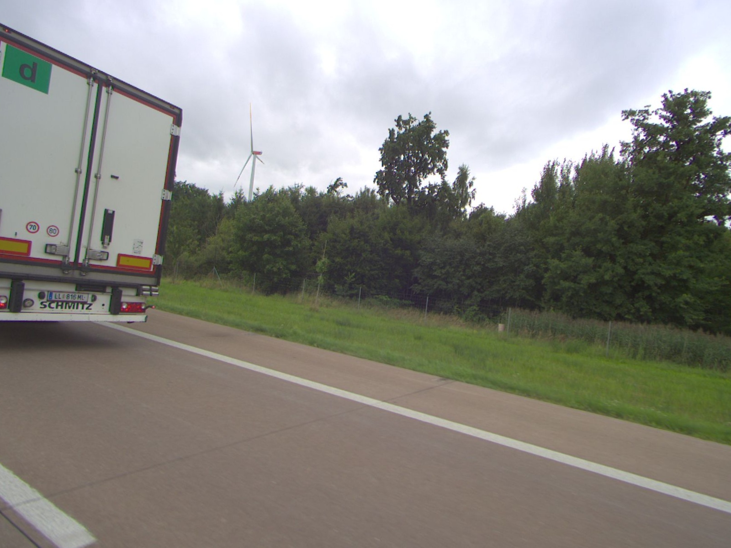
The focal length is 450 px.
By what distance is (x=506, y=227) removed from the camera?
37.5 m

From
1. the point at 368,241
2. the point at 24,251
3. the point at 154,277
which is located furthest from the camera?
the point at 368,241

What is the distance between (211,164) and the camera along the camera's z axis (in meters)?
7.06

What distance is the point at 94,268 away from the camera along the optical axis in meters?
5.76

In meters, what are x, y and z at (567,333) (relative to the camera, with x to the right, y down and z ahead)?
(12.03, 3.40, 26.41)

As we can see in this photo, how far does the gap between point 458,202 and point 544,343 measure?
24.4 meters

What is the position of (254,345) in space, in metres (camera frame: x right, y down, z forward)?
(-2.27, 1.42, 9.32)

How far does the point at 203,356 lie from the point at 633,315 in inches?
1174

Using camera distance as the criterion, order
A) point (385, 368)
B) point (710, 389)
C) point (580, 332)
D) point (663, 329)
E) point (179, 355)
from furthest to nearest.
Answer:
point (580, 332) > point (663, 329) > point (710, 389) > point (385, 368) > point (179, 355)

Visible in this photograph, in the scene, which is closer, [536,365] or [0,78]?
[0,78]

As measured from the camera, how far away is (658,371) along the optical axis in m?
18.0

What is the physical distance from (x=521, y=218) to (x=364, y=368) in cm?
3450

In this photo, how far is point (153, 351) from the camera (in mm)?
7310

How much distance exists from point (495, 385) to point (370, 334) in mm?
10412

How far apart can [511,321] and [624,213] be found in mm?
12474

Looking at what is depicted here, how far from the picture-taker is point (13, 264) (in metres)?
5.02

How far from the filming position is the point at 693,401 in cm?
1219

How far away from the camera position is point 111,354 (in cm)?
675

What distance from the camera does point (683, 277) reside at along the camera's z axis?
2763 centimetres

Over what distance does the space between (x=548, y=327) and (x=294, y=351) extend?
2219 centimetres

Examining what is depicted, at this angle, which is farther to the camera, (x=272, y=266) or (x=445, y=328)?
(x=272, y=266)

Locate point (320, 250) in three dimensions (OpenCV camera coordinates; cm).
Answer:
(-412, -206, 4225)

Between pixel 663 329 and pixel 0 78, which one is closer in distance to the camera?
pixel 0 78
